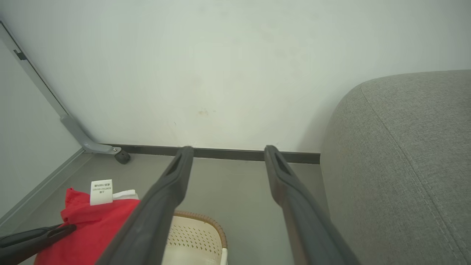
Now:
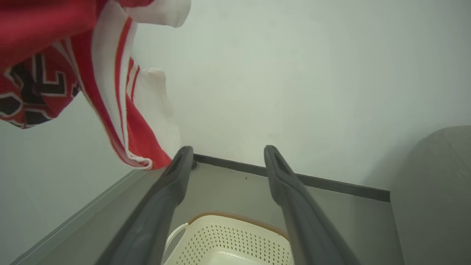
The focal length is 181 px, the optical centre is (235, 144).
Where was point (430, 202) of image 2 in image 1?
[347, 162]
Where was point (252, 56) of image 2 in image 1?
[153, 15]
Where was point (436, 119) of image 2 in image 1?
[355, 74]
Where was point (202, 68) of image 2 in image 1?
[99, 37]
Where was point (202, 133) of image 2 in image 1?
[125, 119]
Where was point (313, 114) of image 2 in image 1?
[236, 82]
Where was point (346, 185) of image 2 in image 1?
[282, 154]
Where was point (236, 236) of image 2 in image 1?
hidden
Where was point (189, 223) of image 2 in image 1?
hidden
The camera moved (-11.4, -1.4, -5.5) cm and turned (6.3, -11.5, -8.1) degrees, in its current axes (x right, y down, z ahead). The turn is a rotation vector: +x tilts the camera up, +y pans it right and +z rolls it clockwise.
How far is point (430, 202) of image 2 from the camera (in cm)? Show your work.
Match in image 1: (347, 162)
Lens distortion: too large to triangulate
Depth by eye ≈ 30.1 cm
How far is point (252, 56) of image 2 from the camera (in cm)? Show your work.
Match in image 1: (153, 15)
Lens distortion: small
With the camera's turn undone = (153, 15) rotated by (-6.3, 11.5, 8.1) degrees = (212, 42)
Parallax in x = 212 - 252 = -40 px
Pixels from centre = 212 - 235 = -23 px
Depth = (focal length × move right - pixels from centre × move ahead) / parallax = (181 × (-11.4) - (-23) × (-5.5)) / (-40) = (-2063.4 - 126.5) / (-40) = -2189.9 / (-40) = 54.7 cm
